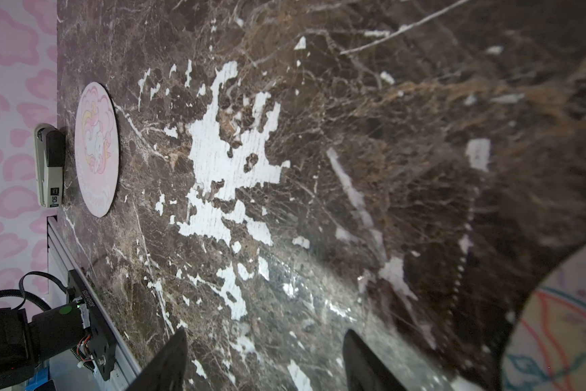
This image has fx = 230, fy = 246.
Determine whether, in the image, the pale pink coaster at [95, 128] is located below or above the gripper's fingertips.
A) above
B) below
A

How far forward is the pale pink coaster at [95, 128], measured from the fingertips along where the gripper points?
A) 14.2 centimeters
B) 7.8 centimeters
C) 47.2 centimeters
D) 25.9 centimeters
D

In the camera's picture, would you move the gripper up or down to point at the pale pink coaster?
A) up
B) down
A

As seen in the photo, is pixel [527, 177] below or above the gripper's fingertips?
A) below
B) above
B

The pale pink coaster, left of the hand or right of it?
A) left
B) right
A

